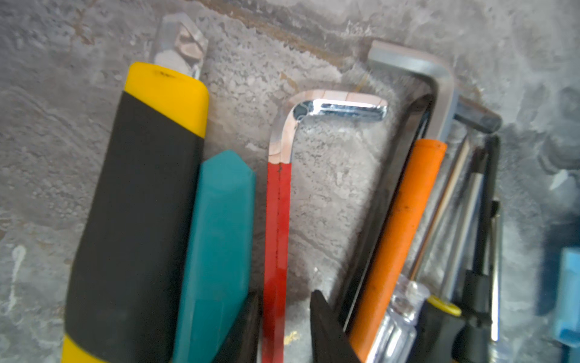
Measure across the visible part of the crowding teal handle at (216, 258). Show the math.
Physical size ≈ 2.6 cm
Edge pixels: (187, 254), (251, 263)
Size in pixels = √((251 - 187)² + (263 - 254)²) = 65 px
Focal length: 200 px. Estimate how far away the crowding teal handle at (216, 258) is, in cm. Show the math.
Depth = focal length × physical size / size in pixels = 200 × 2.6 / 65 = 8.0 cm
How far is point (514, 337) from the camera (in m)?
0.119
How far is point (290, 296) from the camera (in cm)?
10.1
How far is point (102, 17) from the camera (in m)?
0.081
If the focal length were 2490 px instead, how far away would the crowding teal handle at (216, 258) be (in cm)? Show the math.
Depth = focal length × physical size / size in pixels = 2490 × 2.6 / 65 = 99.6 cm
